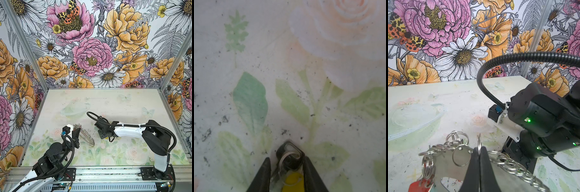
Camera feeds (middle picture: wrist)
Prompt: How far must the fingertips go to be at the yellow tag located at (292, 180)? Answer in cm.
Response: Approximately 2 cm

